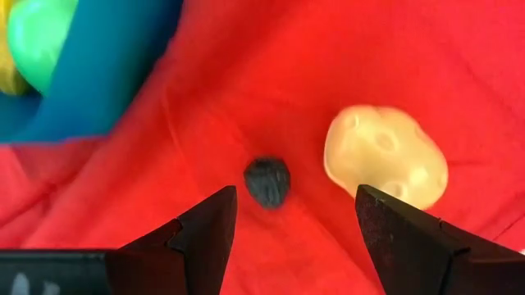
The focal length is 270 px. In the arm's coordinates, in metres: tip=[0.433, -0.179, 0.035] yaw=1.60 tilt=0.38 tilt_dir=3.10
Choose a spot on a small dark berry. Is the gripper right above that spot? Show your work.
Small dark berry: pixel (268, 180)
Spot straight below the gripper: (282, 188)
Error right in the picture ~ -0.008 m
Error up in the picture ~ 0.004 m
Picture right, in the arm's axes = (cos(yaw), sin(yaw)) = (cos(1.60), sin(1.60)) = (-0.029, 1.000)
Picture up, in the arm's axes = (-sin(yaw), cos(yaw)) = (-1.000, -0.029)
Move = error right * picture right + error up * picture up = -0.008 * (-0.029, 1.000) + 0.004 * (-1.000, -0.029) = (-0.004, -0.008) m
Target = tip + move = (0.433, -0.179) + (-0.004, -0.008) = (0.429, -0.187) m
Distance to move = sqrt((-0.004)**2 + (-0.008)**2) = 0.009 m
Lined up (within 0.02 m)? 0.009 < 0.02, so yes
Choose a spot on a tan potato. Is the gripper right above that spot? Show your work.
Tan potato: pixel (385, 156)
Spot straight below the gripper: (282, 188)
Error right in the picture ~ 0.043 m
Error up in the picture ~ 0.017 m
Picture right, in the arm's axes = (cos(yaw), sin(yaw)) = (cos(1.60), sin(1.60)) = (-0.029, 1.000)
Picture up, in the arm's axes = (-sin(yaw), cos(yaw)) = (-1.000, -0.029)
Move = error right * picture right + error up * picture up = 0.043 * (-0.029, 1.000) + 0.017 * (-1.000, -0.029) = (-0.018, 0.043) m
Target = tip + move = (0.433, -0.179) + (-0.018, 0.043) = (0.415, -0.136) m
Distance to move = sqrt((-0.018)**2 + 0.043**2) = 0.047 m
Lined up (within 0.02 m)? 0.047 >= 0.02, so no
